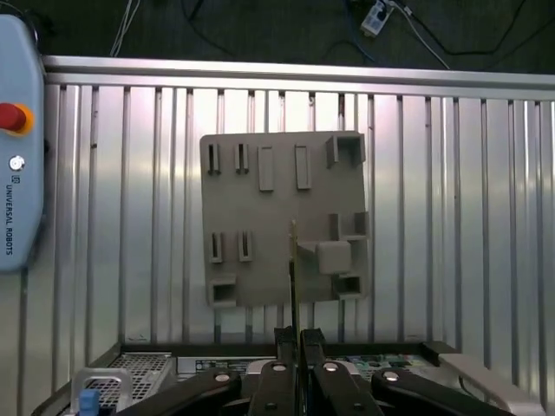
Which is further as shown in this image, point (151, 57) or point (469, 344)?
point (151, 57)

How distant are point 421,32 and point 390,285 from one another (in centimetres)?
127.1

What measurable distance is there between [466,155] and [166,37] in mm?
1208

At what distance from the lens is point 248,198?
0.432 m

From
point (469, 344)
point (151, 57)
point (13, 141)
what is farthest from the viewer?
point (151, 57)

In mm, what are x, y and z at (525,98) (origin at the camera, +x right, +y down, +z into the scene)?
(343, -158, 469)

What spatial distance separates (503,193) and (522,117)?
0.110 m

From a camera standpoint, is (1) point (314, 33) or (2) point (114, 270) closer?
(2) point (114, 270)

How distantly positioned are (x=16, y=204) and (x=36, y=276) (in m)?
0.095

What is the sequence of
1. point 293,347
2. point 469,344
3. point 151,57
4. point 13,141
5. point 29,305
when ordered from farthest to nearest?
point 151,57
point 469,344
point 29,305
point 13,141
point 293,347

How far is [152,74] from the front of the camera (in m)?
0.442

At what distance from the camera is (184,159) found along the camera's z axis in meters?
0.438

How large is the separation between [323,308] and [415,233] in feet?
0.514

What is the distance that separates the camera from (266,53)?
1294 mm

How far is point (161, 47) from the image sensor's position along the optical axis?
1277mm

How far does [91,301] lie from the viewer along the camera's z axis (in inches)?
16.66

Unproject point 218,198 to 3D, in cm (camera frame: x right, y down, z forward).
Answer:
(-7.4, -1.8, 43.0)

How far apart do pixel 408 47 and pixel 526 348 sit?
1.222 m

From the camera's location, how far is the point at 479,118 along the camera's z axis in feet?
1.519

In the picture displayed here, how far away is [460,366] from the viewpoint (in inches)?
14.09

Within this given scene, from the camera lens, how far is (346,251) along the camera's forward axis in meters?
0.299

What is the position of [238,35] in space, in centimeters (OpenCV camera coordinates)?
(-14.6, -67.2, 129.2)

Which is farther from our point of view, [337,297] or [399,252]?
[399,252]
